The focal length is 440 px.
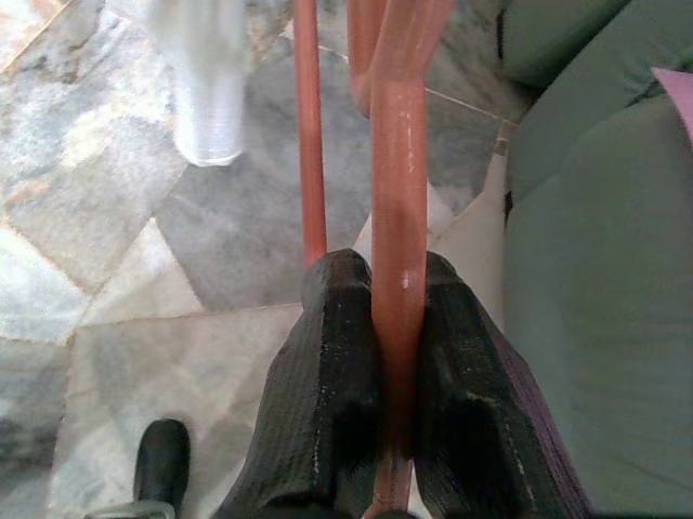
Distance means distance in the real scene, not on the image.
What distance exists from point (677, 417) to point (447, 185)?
544 mm

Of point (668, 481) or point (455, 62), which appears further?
point (455, 62)

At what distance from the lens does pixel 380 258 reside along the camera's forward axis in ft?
0.223

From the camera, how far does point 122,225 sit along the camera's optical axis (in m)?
0.692

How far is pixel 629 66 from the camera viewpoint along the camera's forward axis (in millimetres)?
589

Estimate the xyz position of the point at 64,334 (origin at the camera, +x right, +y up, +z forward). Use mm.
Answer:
(-411, -114, 640)

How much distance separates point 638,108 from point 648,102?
0.47 inches

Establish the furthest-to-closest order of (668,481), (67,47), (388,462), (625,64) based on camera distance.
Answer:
(67,47) → (625,64) → (668,481) → (388,462)

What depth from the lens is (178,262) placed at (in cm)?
70.1

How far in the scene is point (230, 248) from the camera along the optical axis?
727 millimetres

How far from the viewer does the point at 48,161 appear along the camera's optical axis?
686 millimetres

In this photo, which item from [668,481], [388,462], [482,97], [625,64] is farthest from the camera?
[482,97]

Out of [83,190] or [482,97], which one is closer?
[83,190]

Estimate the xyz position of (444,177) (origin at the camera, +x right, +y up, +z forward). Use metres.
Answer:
(0.194, 0.156, 0.869)

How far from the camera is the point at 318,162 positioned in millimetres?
142

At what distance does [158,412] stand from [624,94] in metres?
0.792

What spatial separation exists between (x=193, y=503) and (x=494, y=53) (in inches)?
40.28

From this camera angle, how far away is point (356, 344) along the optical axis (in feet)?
0.208

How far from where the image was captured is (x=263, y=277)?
28.79 inches

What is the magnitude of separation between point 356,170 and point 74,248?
19.01 inches

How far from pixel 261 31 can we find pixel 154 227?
42.4cm

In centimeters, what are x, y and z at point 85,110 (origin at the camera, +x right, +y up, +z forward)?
(-42.8, 23.9, 71.6)
